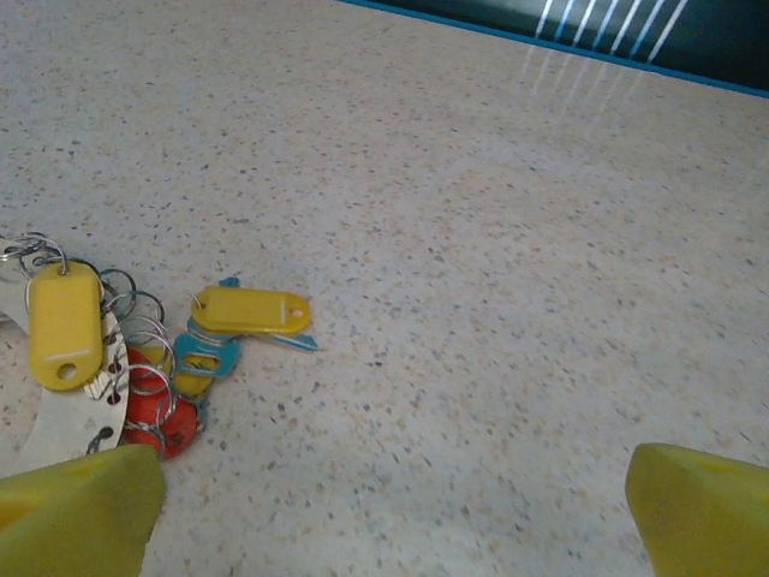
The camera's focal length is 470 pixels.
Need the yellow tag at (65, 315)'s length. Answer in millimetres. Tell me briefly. Around 42 mm long.
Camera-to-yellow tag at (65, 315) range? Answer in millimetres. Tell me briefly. Roughly 164 mm from the viewpoint.
